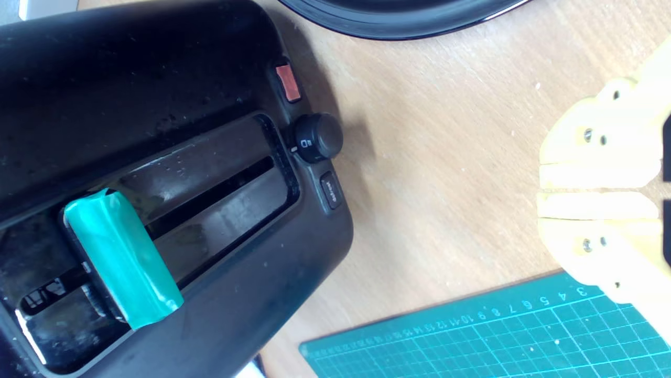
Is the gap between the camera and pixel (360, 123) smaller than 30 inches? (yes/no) yes
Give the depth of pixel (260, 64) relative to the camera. 263 millimeters
